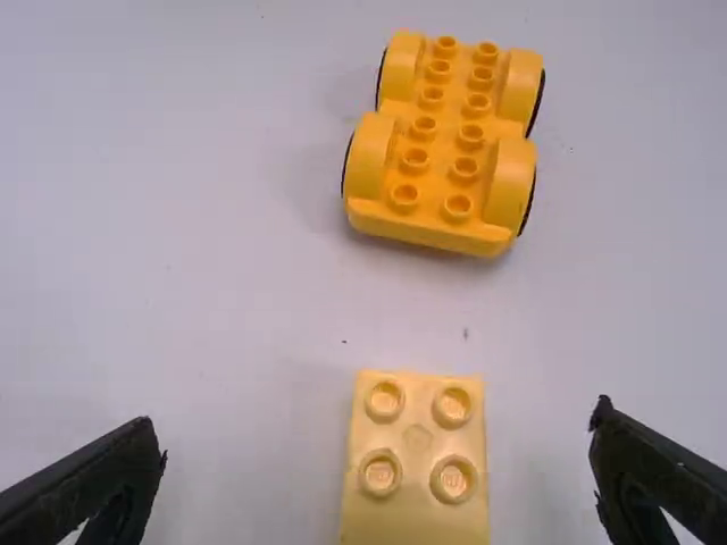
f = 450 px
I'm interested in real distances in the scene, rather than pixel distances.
point-to-point distance the spot at pixel <174, 469>–the spot at pixel <660, 358>: 14.5 centimetres.
farther from viewpoint the spot at pixel <574, 250> vs the spot at pixel <247, 400>: The spot at pixel <574, 250>.
the spot at pixel <247, 400> / the spot at pixel <97, 112> distance: 14.3 centimetres.
measured depth of the spot at pixel <48, 299>: 14.1 centimetres.
the spot at pixel <603, 503> camera range: 9.0 centimetres.
the spot at pixel <174, 469> depth from viewpoint: 11.7 centimetres.
